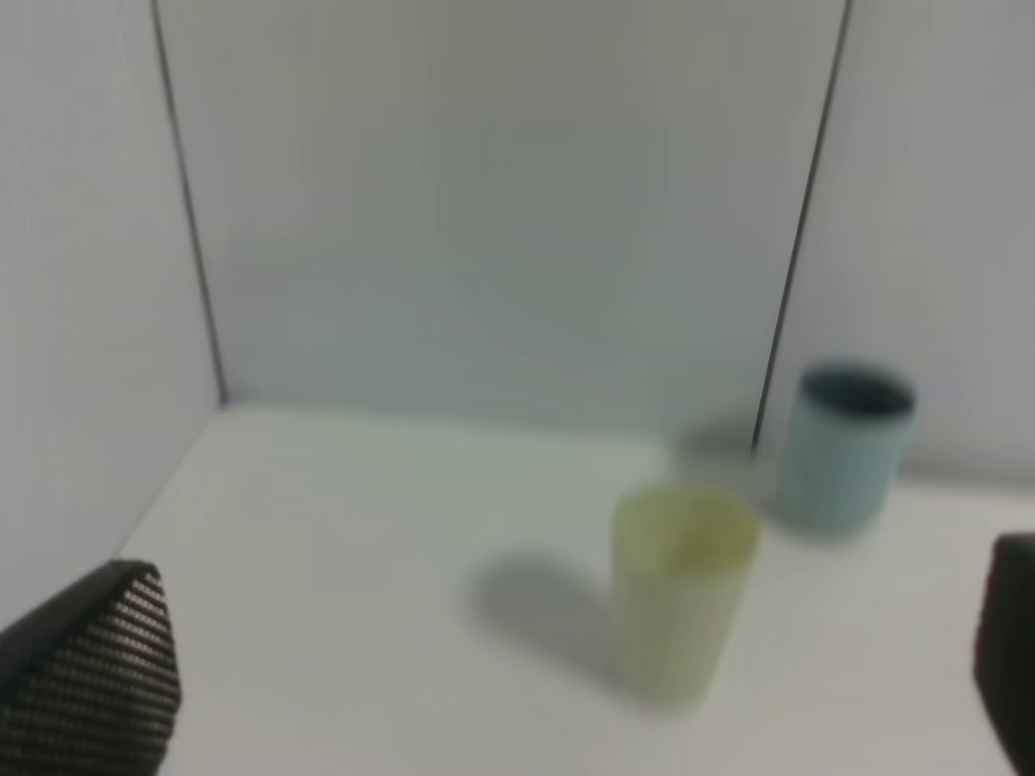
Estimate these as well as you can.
- How long is the teal cup in reality? (in centimetres) Leave out the unit.
= 11.1
- Tell me how far into the scene the teal cup sits, measured from the camera. (in centimetres) Leave out the unit.
= 57.2
